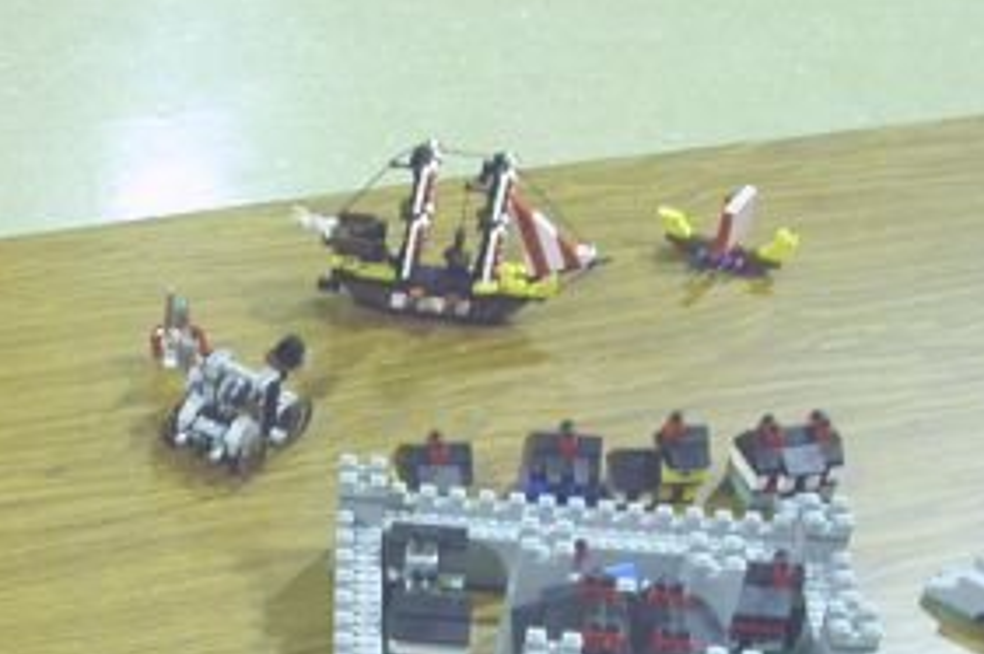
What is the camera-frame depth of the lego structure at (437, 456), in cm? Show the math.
Edge pixels: (391, 459), (473, 459)
Real size across the line of sight ≈ 4.6 cm
Size in pixels = 473 − 391 = 82 px
Focal length ≈ 2170 px
Distance = focal length × real size ÷ size in pixels = 2170 × 4.6 ÷ 82 = 121.7 cm
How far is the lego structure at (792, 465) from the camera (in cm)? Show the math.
Edge pixels: (729, 459), (844, 458)
Real size across the line of sight ≈ 6.7 cm
Size in pixels = √((844 − 729)² + (459 − 458)²) = 115 px
Distance = focal length × real size ÷ size in pixels = 2170 × 6.7 ÷ 115 = 126.4 cm
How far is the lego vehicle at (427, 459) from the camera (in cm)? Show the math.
Edge pixels: (391, 459), (473, 459)
Real size across the line of sight ≈ 4.6 cm
Size in pixels = 473 − 391 = 82 px
Distance = focal length × real size ÷ size in pixels = 2170 × 4.6 ÷ 82 = 121.7 cm
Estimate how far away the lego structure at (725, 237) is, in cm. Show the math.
Edge pixels: (662, 234), (798, 234)
Real size across the line of sight ≈ 9.0 cm
Size in pixels = 798 − 662 = 136 px
Distance = focal length × real size ÷ size in pixels = 2170 × 9.0 ÷ 136 = 143.6 cm
